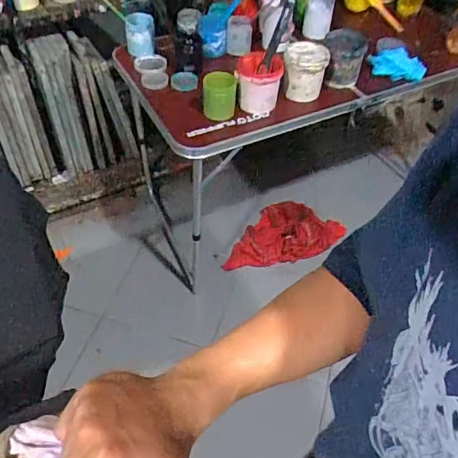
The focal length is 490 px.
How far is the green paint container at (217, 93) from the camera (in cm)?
132.9
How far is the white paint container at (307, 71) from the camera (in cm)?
140.1
